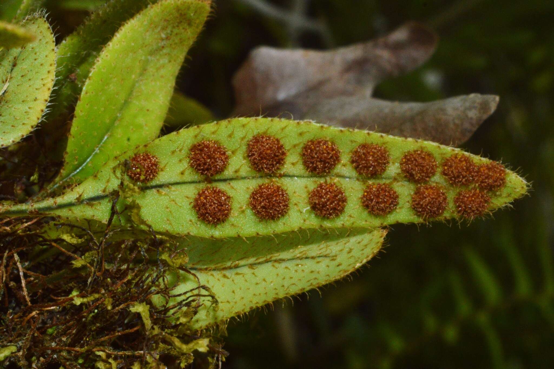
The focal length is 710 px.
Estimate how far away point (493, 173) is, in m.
0.045
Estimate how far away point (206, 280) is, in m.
0.044
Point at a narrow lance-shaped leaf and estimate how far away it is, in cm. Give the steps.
Pixel: (267, 270)
Edge pixels: (152, 300), (383, 237)
Apparent size = sqrt((383 - 152)**2 + (300 - 237)**2) = 239 px
Real size ~ 1.5 cm
Depth = focal length * real size / apparent size = 710 * 1.5 / 239 = 4.5 cm
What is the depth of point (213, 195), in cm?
4.3
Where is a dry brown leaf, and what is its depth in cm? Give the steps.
Pixel: (355, 86)
Edge pixels: (235, 75), (497, 104)
Apparent size = sqrt((497 - 235)**2 + (104 - 75)**2) = 264 px
Real size ~ 2.3 cm
Depth = focal length * real size / apparent size = 710 * 2.3 / 264 = 6.2 cm
